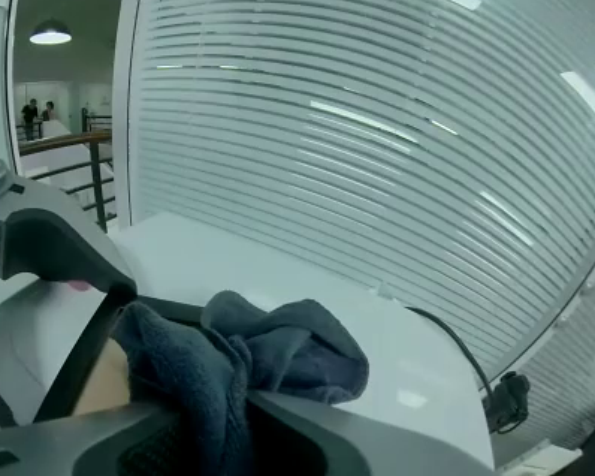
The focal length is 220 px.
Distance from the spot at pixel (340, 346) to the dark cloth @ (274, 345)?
My estimate is 1.5 inches.
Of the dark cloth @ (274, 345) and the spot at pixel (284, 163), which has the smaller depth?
The dark cloth @ (274, 345).
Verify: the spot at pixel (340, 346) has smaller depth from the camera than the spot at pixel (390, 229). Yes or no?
yes
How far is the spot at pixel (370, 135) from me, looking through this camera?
I'd say 15.0 inches.
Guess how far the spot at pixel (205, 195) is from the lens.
The spot at pixel (205, 195) sits about 17.6 inches away.
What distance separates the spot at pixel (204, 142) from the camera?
The camera is 16.4 inches from the spot at pixel (204, 142).
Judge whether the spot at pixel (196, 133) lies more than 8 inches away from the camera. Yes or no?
yes
